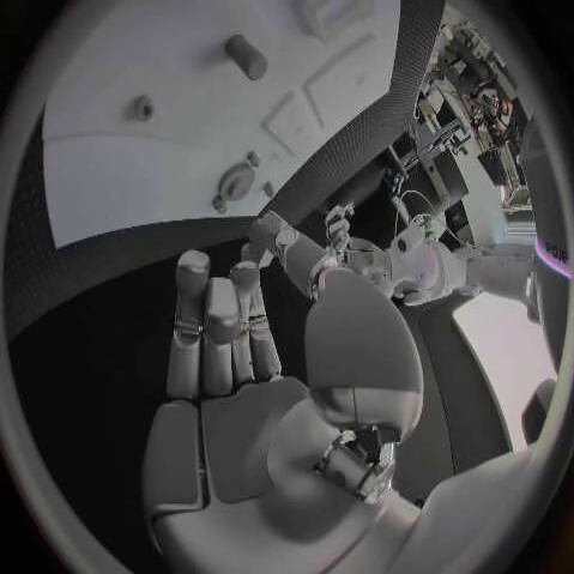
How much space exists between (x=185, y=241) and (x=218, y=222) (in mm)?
76

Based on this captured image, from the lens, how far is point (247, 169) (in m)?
0.21

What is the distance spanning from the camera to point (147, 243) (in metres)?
0.19

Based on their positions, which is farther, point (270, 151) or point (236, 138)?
point (270, 151)

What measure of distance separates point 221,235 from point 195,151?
9.32 inches

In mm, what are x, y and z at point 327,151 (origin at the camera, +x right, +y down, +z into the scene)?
(96, -252, 320)

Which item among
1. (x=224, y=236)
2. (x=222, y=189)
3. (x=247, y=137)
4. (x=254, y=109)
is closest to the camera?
(x=254, y=109)

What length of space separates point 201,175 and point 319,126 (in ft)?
0.65

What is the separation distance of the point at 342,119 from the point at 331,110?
5.2cm

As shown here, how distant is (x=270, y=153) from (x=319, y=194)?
40.8 centimetres

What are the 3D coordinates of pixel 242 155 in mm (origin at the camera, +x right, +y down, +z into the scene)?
(-60, -145, 188)

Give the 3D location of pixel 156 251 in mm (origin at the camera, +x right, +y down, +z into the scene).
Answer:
(-226, -50, 222)

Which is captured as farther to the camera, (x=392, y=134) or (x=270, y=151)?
(x=392, y=134)

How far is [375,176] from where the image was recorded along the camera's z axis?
1209mm

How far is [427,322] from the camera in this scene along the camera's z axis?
171.8cm

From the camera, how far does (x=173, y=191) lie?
0.16 meters

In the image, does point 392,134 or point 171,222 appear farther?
point 392,134

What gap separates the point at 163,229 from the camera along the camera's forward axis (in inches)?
7.84

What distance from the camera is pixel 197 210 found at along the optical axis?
22.2 centimetres

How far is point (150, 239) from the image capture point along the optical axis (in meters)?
0.19

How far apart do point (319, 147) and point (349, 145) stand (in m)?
0.13

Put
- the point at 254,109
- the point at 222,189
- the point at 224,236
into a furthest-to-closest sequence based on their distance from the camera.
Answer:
1. the point at 224,236
2. the point at 222,189
3. the point at 254,109

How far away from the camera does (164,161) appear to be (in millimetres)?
115
